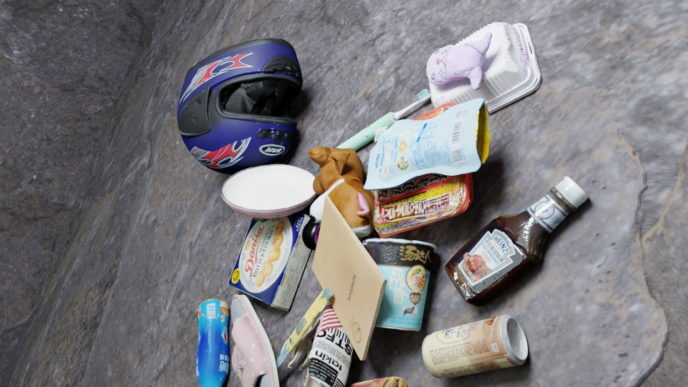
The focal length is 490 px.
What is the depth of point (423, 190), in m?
0.708
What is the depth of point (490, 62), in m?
0.737
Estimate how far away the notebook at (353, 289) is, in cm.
72.6
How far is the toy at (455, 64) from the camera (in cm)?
73.0
